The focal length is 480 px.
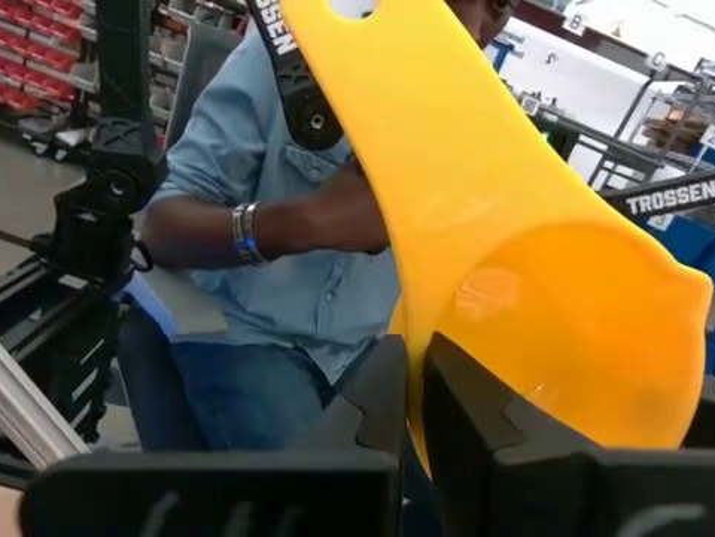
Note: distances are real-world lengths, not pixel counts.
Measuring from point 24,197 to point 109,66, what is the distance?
2.314 metres

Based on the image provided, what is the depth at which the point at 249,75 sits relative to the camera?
700mm

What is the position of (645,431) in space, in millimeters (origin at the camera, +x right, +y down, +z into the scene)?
(72, 41, 119)

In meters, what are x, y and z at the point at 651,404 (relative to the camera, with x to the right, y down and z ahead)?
(0.074, 0.034, 0.119)

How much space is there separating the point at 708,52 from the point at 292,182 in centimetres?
451.8

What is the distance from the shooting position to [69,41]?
8.730 ft

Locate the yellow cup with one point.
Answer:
[535, 284]

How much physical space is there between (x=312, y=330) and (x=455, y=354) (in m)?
0.705

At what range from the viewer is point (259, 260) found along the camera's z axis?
0.582 m

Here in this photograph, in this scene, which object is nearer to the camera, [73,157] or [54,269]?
[54,269]

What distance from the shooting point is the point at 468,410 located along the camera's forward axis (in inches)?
2.68

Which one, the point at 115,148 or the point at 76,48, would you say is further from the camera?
the point at 76,48

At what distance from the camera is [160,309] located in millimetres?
639

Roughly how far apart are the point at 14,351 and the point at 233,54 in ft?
1.800

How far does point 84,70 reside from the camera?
2714 millimetres

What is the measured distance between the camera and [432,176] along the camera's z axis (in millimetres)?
105

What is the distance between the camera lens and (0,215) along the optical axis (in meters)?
2.079

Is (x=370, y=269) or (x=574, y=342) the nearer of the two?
(x=574, y=342)
